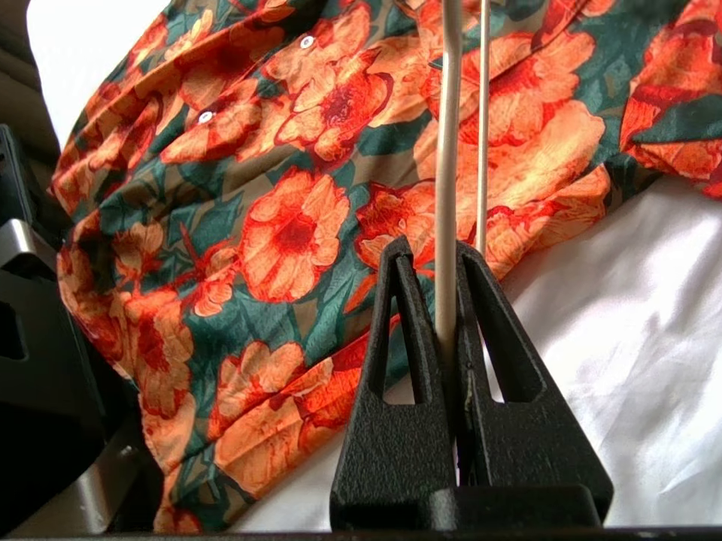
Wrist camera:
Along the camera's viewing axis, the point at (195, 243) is 38.9 cm out.
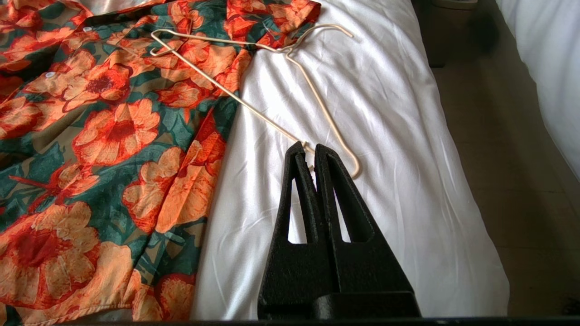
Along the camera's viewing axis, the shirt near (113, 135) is 34.5 cm out.
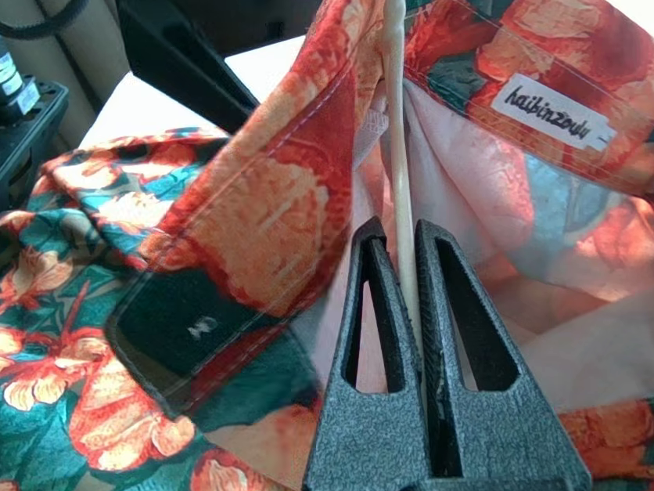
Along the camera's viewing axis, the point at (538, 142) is 16.5 cm out.
